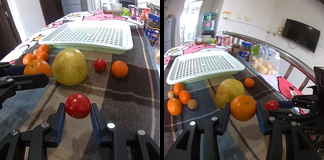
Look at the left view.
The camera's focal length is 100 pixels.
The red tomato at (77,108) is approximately 29 millimetres in width.
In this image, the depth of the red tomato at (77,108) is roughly 105 millimetres.
